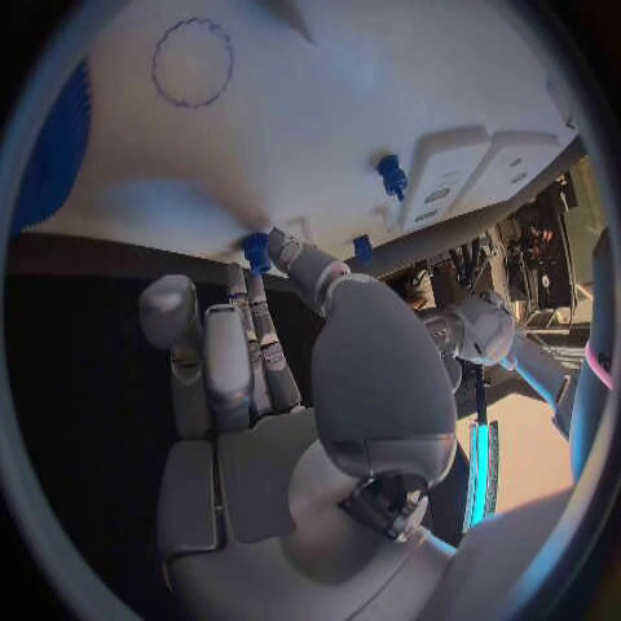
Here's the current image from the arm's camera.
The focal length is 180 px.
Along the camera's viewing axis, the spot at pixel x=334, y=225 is 146 mm out.
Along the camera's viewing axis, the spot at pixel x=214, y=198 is 74 mm out.
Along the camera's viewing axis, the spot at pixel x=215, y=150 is 52 mm out.
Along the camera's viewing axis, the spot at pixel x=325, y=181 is 91 mm out.
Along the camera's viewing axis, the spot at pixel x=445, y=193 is 109 mm out.
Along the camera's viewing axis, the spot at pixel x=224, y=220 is 93 mm out.
